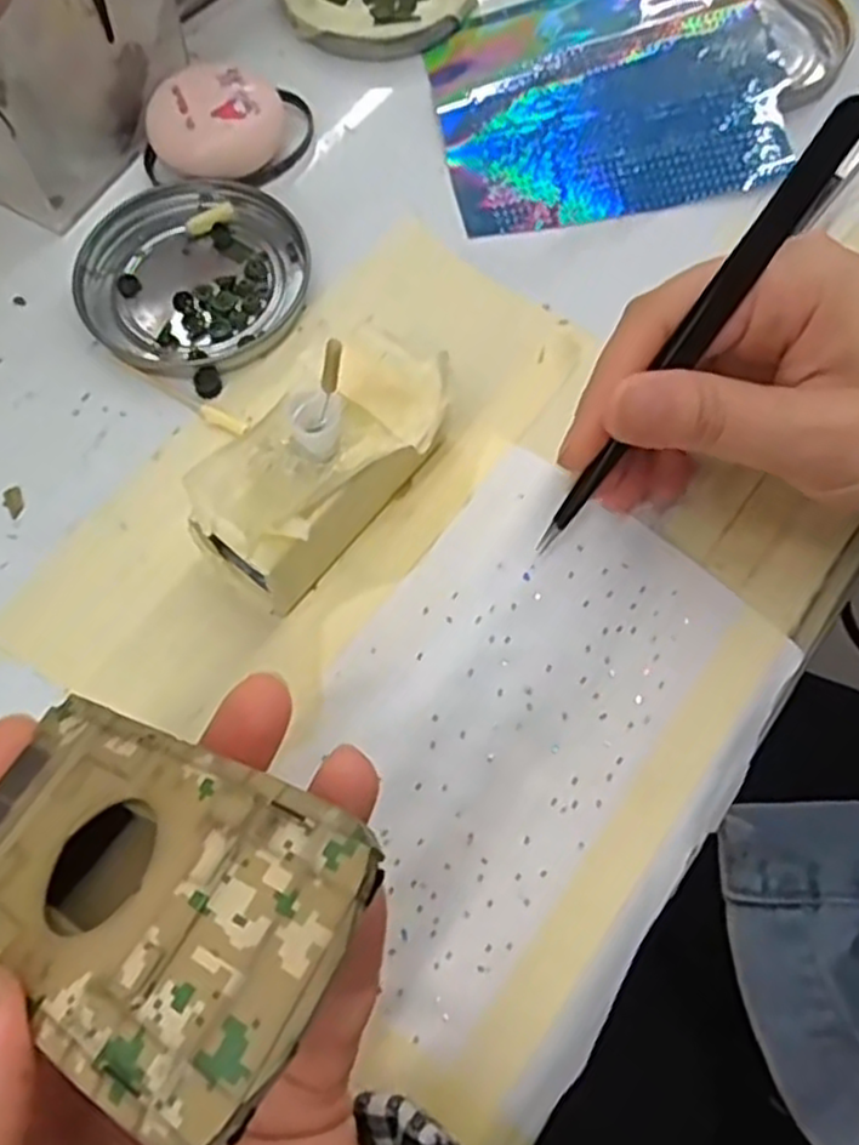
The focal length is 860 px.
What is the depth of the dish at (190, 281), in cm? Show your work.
Edge pixels: (72, 280), (309, 280)
Physical size ≈ 8.3 cm
Size in the image = 309 − 72 = 237 px
Depth = focal length × physical size ÷ size in the image = 860 × 8.3 ÷ 237 = 30.1 cm
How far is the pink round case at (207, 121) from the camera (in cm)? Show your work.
Edge pixels: (144, 121), (285, 121)
Physical size ≈ 5.2 cm
Size in the image = 285 − 144 = 141 px
Depth = focal length × physical size ÷ size in the image = 860 × 5.2 ÷ 141 = 31.7 cm
